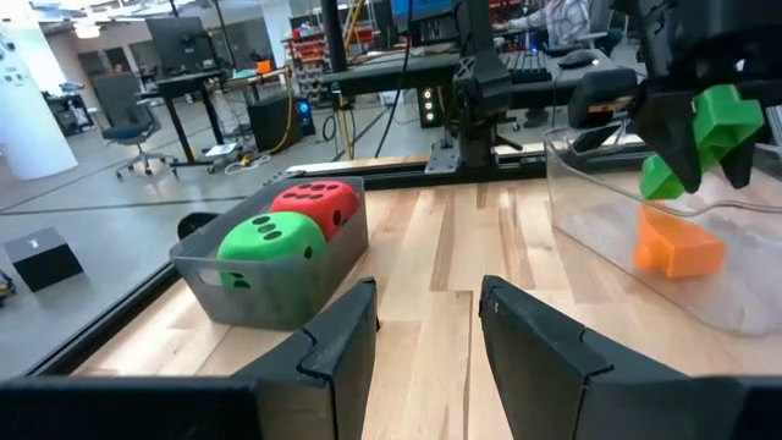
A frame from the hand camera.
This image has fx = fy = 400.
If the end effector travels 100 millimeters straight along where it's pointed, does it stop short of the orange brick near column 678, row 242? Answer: yes
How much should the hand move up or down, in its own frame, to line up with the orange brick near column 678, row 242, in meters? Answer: The gripper should go 0.073 meters down.
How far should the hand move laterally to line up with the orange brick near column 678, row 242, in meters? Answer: Around 0.230 meters to the right.
